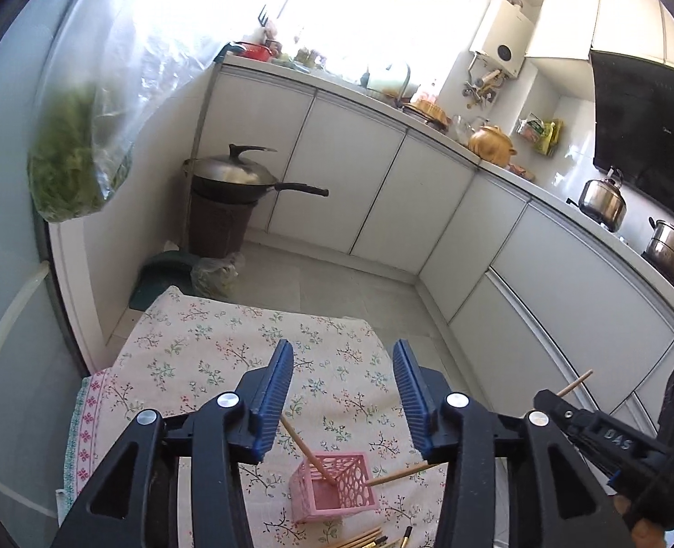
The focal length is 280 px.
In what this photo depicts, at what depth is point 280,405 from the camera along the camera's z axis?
0.092m

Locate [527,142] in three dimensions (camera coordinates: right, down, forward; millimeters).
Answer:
(1146, -809, 1275)

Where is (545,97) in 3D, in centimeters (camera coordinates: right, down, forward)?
(129.3, -112.0, 112.2)

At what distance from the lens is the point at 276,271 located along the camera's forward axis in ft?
3.883

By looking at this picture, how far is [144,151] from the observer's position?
55.2 centimetres

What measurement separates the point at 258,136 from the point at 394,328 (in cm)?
96.6

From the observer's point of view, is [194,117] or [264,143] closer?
[194,117]

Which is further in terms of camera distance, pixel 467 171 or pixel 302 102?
pixel 467 171

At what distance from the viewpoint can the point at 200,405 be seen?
343 mm

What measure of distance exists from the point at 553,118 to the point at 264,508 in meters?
2.153

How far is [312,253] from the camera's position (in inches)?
52.44

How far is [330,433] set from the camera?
39.0cm

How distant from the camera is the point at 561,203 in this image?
0.685m

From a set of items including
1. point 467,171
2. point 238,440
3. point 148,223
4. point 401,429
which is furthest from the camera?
point 467,171

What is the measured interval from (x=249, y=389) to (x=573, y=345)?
878 mm

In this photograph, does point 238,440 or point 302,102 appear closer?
point 238,440

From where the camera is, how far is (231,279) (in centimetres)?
78.1

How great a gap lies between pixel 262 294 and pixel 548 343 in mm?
1003

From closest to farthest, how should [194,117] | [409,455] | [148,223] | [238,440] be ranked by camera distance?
[238,440]
[409,455]
[148,223]
[194,117]

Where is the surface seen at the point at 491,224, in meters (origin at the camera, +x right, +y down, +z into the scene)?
(0.639, -0.209, 1.024)

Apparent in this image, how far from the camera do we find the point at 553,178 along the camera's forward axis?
121.3cm

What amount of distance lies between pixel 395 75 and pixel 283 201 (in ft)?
2.974

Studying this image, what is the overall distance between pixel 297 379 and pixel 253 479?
0.641 feet
